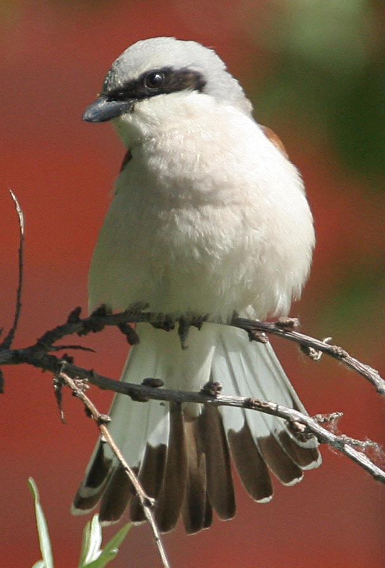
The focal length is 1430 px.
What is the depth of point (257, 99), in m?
0.292
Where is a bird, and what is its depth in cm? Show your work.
Location: (186, 269)
Endpoints: (189, 40), (197, 532)
Size in pixels = √((197 - 189)² + (532 - 40)²) = 492 px
Physical size ≈ 15.8 cm
Depth = focal length · physical size / size in pixels = 1430 · 15.8 / 492 = 45.9 cm
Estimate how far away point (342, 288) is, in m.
0.302
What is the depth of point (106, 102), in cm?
45.1
